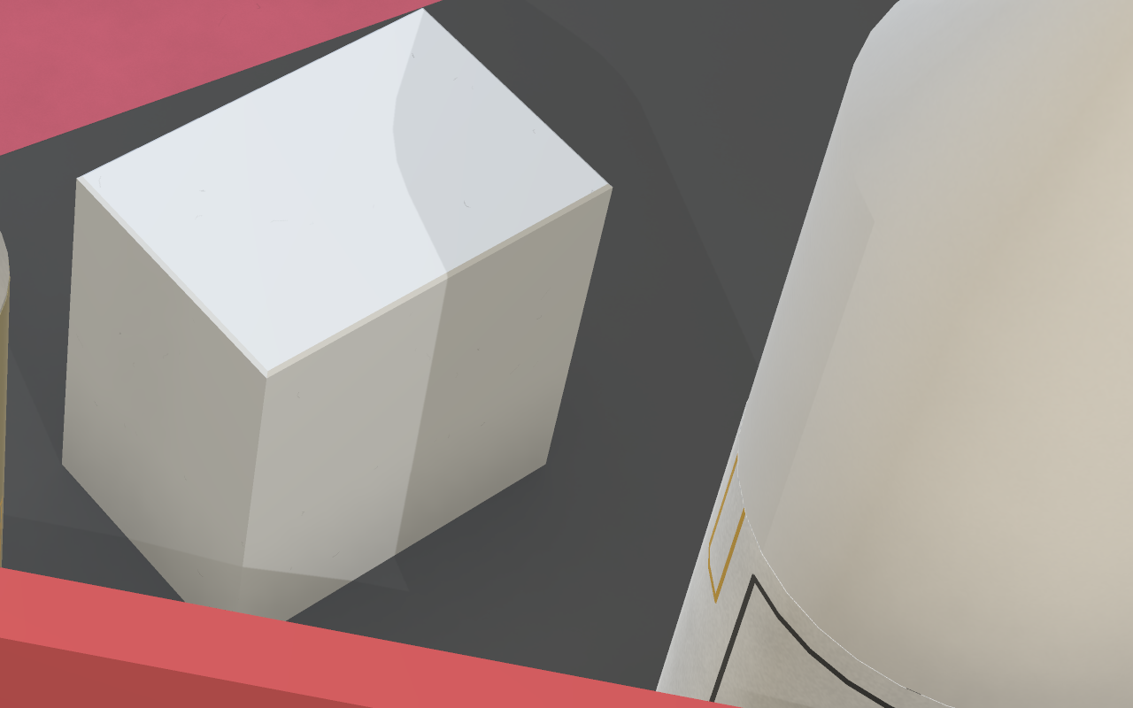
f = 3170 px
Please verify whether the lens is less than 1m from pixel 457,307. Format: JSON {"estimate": true}
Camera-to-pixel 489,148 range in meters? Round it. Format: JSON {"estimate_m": 0.62}
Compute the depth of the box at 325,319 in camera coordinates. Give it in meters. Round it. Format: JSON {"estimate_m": 0.59}
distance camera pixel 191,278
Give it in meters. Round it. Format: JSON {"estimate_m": 0.59}
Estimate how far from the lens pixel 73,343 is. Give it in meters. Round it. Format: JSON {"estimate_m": 0.64}
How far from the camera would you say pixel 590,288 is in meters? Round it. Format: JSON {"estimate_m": 0.73}
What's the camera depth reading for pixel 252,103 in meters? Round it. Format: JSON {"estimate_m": 0.62}
